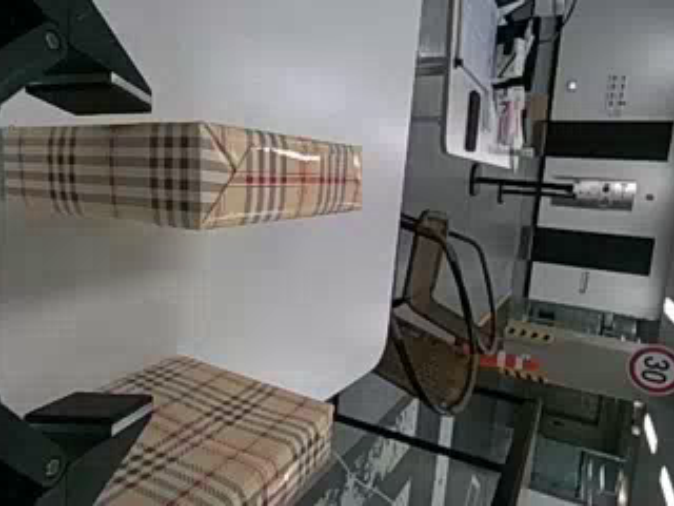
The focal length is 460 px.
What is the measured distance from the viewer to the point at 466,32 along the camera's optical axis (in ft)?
3.486

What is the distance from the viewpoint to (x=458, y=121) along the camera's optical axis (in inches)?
43.95

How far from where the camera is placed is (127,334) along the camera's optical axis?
0.790ft

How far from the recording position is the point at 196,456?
7.04 inches

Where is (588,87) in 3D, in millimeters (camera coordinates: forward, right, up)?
(8566, 4889, 3217)

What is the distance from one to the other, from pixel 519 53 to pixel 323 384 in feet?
3.954

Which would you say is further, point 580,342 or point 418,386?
point 580,342

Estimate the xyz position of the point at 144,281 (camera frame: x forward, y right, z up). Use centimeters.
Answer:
(24.7, -10.2, -1.5)

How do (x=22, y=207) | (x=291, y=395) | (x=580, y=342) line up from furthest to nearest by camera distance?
(x=580, y=342), (x=291, y=395), (x=22, y=207)

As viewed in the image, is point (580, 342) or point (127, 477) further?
point (580, 342)

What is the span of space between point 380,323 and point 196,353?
29.3cm

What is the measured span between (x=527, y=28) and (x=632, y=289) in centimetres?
917.3

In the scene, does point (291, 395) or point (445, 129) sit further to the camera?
point (445, 129)

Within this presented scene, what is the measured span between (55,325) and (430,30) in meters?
3.269

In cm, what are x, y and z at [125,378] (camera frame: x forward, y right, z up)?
(24.0, -10.8, -6.4)

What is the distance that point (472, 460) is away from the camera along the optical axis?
1.920 m

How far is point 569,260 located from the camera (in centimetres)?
916.9

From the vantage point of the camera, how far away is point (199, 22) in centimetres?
25.9

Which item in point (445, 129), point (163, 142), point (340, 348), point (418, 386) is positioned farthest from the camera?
point (418, 386)

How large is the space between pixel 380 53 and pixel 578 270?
32.646ft

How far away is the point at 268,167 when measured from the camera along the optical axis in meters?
0.153

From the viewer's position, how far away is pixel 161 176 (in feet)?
0.448

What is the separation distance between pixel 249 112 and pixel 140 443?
20.8 cm
